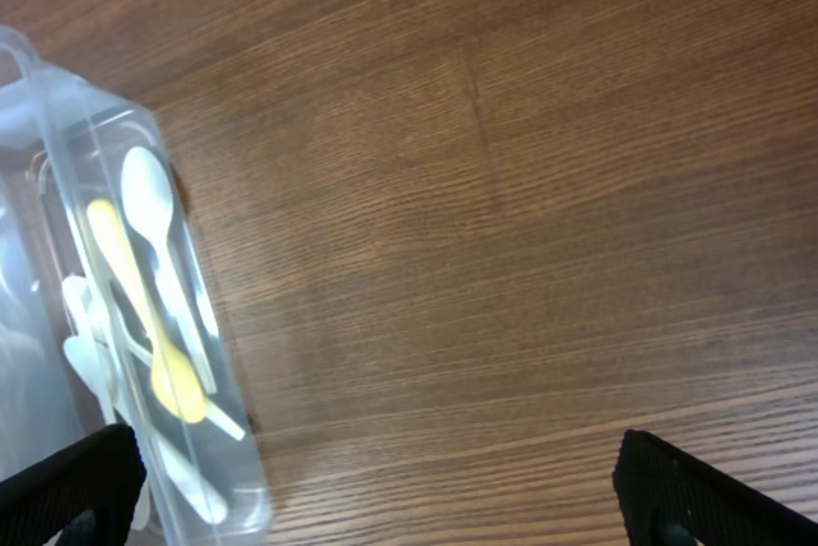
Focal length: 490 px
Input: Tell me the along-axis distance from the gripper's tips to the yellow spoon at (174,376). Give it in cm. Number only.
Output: 19.3
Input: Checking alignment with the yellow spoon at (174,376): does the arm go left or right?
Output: left
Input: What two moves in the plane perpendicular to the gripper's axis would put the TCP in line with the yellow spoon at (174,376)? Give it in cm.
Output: 13.5 left, 12.7 down
